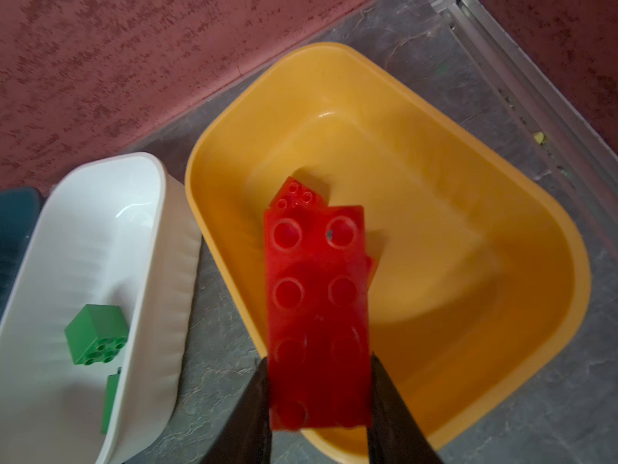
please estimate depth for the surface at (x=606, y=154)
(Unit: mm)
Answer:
about 213 millimetres
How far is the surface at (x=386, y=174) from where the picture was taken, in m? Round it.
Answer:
about 0.22 metres
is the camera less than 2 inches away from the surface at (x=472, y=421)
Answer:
nope
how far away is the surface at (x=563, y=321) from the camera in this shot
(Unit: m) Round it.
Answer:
about 0.11 metres
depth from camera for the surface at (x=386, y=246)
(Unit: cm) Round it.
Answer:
about 20 centimetres
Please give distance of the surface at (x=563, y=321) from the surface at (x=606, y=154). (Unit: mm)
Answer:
about 204 millimetres
